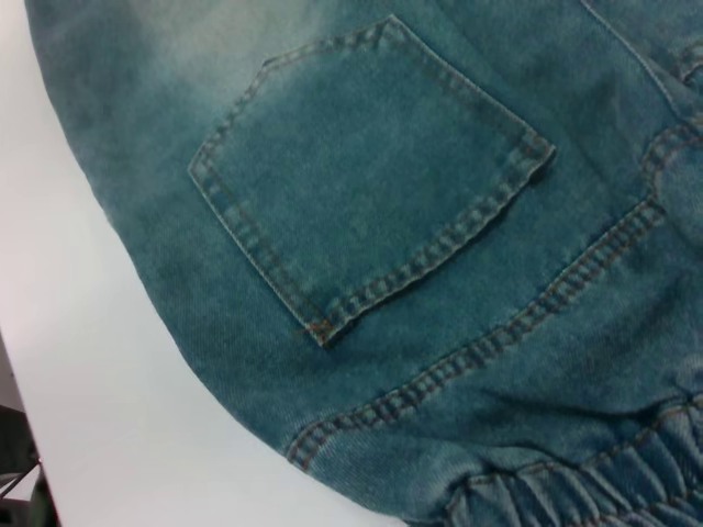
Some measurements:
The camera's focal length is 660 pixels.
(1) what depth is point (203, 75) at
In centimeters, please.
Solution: 31.2cm
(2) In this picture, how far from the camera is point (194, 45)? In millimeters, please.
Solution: 322mm
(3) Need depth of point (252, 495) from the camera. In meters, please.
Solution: 0.226m
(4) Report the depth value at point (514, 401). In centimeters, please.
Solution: 21.3cm
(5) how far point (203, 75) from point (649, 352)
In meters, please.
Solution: 0.225m
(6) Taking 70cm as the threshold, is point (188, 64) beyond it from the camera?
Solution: no
